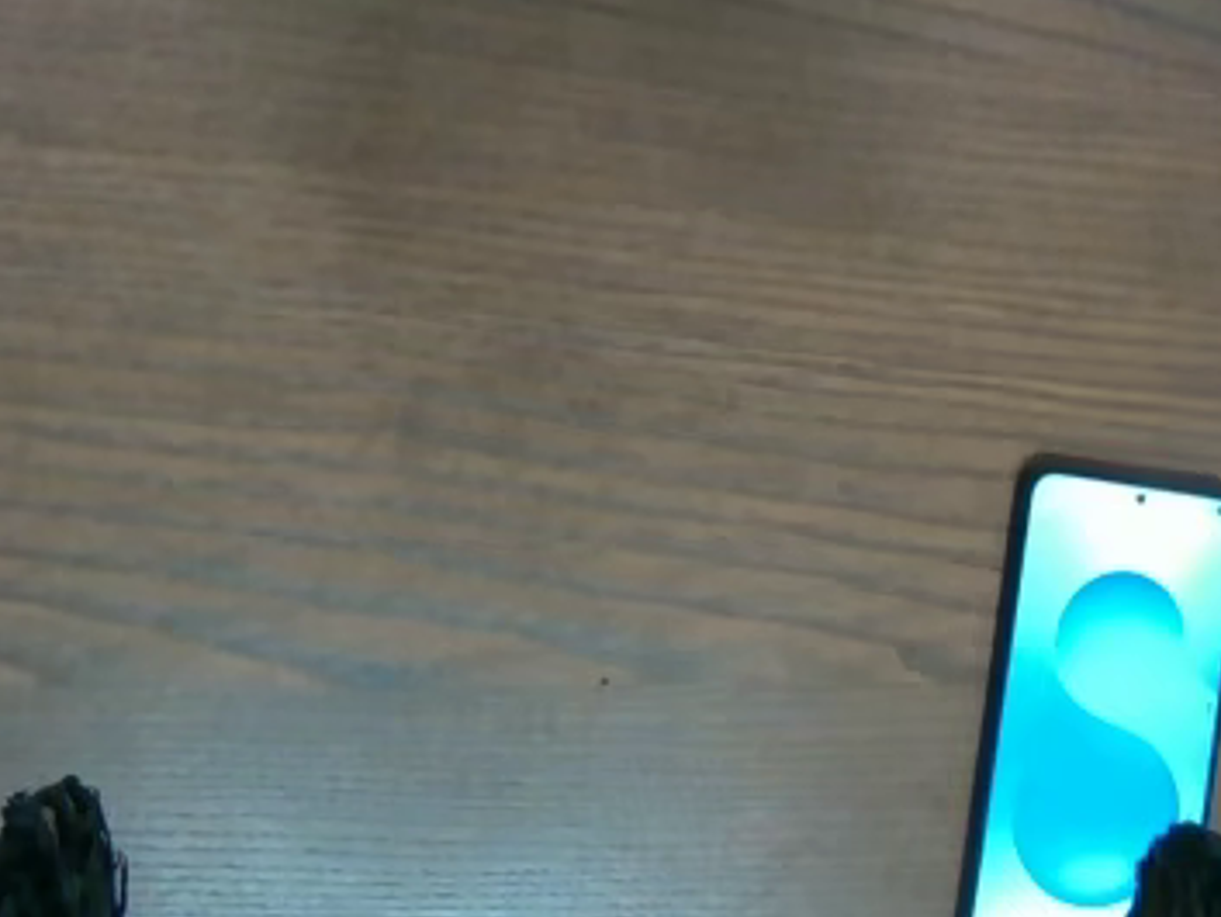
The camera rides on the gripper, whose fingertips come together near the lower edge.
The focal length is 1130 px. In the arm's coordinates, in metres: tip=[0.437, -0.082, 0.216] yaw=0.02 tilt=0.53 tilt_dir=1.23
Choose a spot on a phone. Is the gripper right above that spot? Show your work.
Phone: pixel (1125, 534)
Where the gripper would land: (458, 642)
Error right in the image ≈ 0.201 m
Error up in the image ≈ 0.031 m
Image right, in the arm's axes = (cos(yaw), sin(yaw)) = (cos(0.02), sin(0.02)) = (1.000, 0.020)
Image up, in the arm's axes = (-sin(yaw), cos(yaw)) = (-0.020, 1.000)
Move = error right * image right + error up * image up = 0.201 * (1.000, 0.020) + 0.031 * (-0.020, 1.000) = (0.200, 0.035) m
New position = tip + move = (0.437, -0.082) + (0.200, 0.035) = (0.637, -0.047) m
Distance to move = sqrt(0.200^2 + 0.035^2) = 0.203 m
Lined up (within 0.02 m)? 0.203 >= 0.02, so no
